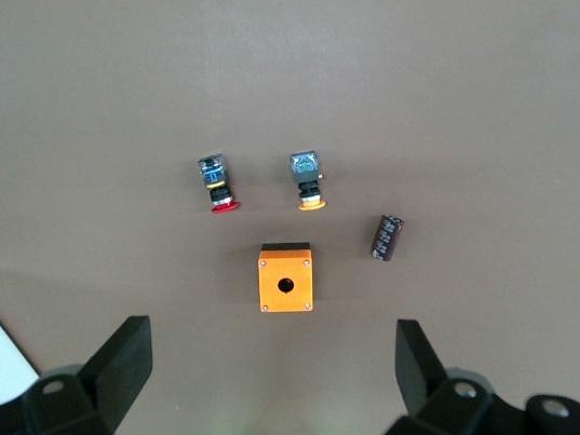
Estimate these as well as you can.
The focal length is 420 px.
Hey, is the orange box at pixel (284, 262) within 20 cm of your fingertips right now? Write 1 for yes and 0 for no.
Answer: 0
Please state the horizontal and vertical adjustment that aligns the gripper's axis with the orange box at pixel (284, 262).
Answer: left: 1.3 cm, then down: 10.0 cm
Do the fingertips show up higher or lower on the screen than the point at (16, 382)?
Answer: higher
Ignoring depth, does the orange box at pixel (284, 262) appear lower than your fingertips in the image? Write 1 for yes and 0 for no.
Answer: 0
